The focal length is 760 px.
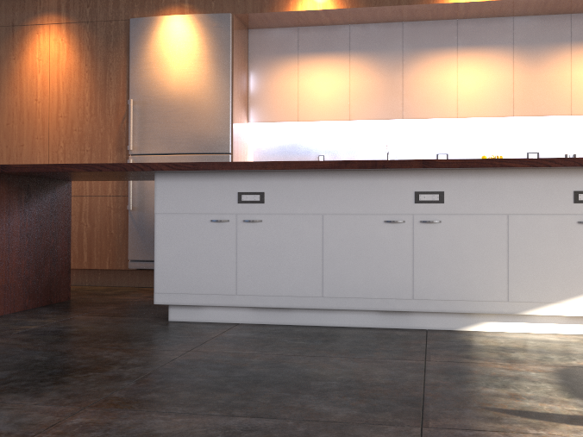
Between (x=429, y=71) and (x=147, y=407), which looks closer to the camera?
(x=147, y=407)

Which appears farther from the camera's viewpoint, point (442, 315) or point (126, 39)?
point (126, 39)

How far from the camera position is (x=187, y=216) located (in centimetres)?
459

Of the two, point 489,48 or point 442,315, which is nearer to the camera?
point 442,315

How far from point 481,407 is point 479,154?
479 centimetres

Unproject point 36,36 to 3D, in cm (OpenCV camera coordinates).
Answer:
(-239, -170, 706)

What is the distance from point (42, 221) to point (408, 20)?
3.70 metres

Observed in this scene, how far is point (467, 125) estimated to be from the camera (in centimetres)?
712

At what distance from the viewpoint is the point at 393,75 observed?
7.01 metres

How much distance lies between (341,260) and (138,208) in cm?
294

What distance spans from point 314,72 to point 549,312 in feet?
12.1

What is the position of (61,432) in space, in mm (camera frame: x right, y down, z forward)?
(-679, 632, 2256)

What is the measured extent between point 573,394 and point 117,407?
1.62 m

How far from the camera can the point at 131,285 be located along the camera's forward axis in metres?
6.95

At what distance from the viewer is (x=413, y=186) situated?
435 centimetres

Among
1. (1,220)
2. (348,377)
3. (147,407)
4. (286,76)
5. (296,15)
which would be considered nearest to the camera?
(147,407)

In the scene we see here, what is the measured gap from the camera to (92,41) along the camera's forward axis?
6.96 meters

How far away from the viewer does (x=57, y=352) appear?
3.56 meters

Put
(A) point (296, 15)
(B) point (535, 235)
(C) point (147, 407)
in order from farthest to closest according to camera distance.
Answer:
(A) point (296, 15)
(B) point (535, 235)
(C) point (147, 407)

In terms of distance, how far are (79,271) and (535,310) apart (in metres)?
4.33

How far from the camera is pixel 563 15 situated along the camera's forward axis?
674 cm

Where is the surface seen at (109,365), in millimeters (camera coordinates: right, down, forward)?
(-784, 630, 3281)

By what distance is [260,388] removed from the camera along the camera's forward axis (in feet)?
9.38
